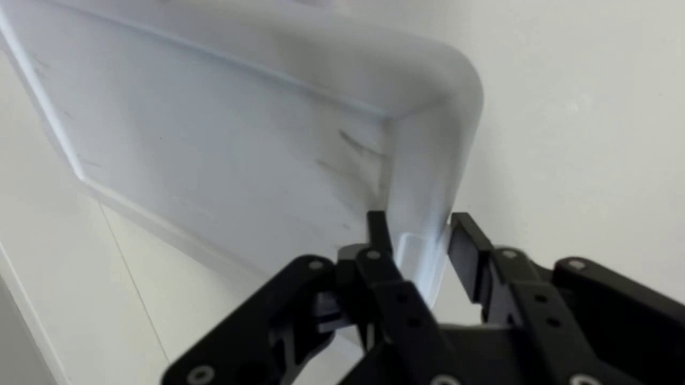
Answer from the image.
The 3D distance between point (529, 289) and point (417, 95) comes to 7.4 centimetres.
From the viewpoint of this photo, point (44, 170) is 49.3 centimetres away.
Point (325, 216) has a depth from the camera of 18.8 centimetres.
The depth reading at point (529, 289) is 10.1 centimetres.
